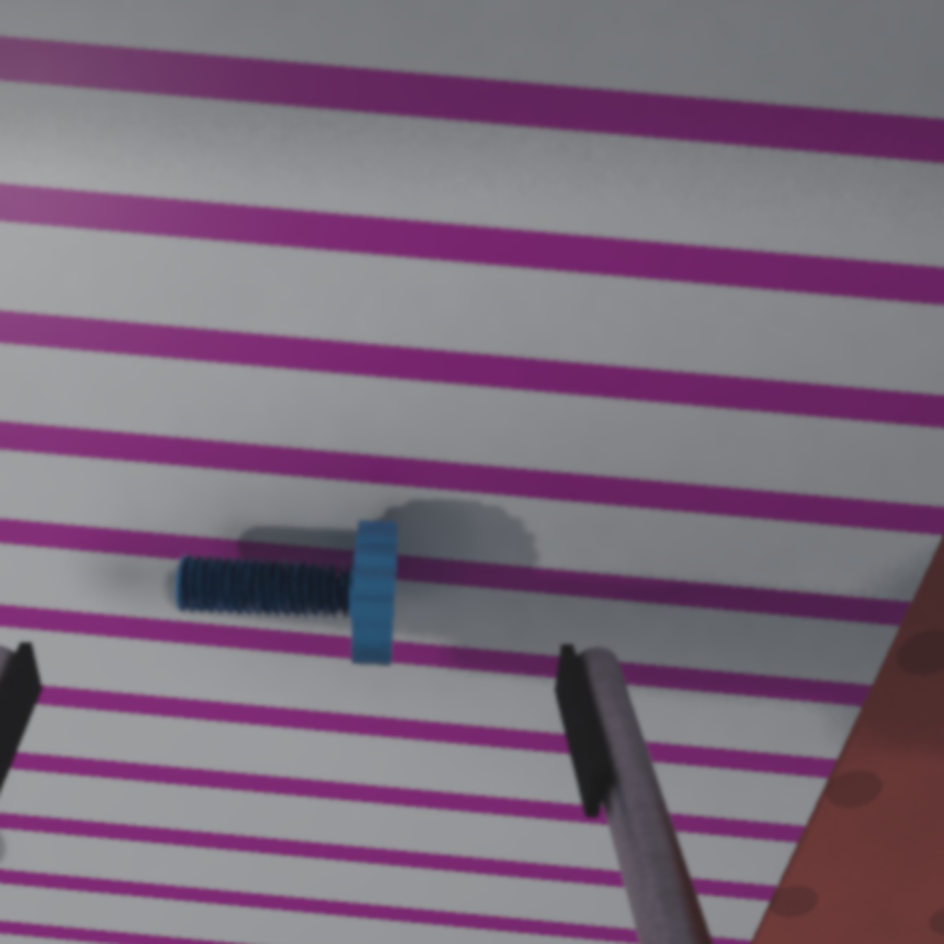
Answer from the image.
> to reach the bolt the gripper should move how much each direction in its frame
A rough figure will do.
0 cm right, 1 cm up, 1 cm forward
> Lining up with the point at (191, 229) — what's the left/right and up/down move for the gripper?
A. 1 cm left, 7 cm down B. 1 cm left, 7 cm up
B. 1 cm left, 7 cm up
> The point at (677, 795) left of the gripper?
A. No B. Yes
A. No
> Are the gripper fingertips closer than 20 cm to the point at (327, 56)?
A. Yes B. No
A. Yes
